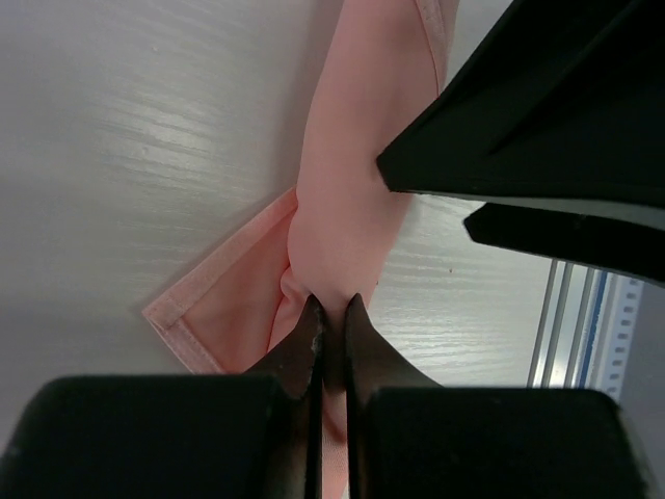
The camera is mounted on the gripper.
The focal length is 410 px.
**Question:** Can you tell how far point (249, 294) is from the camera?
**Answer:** 14.5 centimetres.

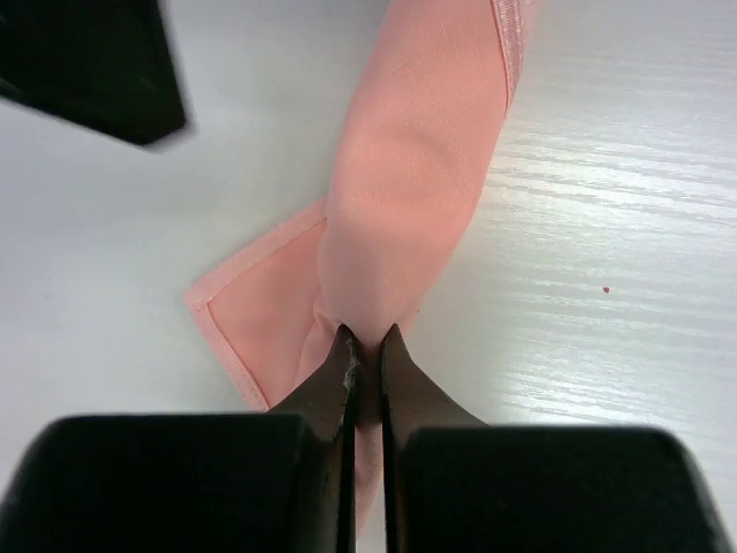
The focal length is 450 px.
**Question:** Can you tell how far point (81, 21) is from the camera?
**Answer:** 7.3 centimetres.

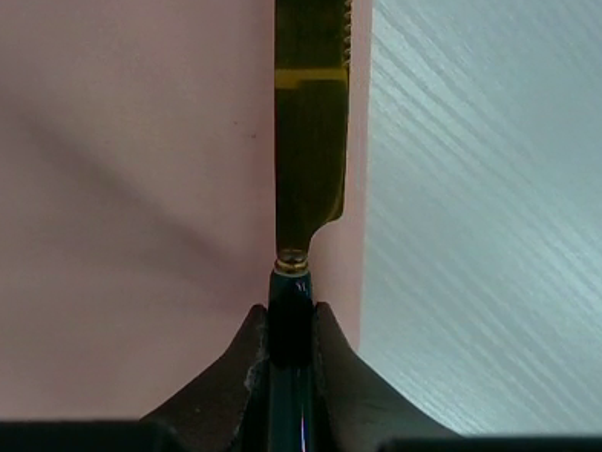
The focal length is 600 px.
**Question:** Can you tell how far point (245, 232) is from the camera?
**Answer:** 15.6 centimetres.

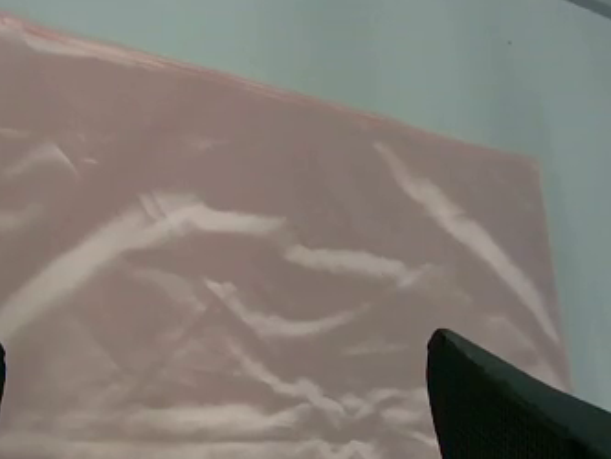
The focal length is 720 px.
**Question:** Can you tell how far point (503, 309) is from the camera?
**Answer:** 59.7 centimetres.

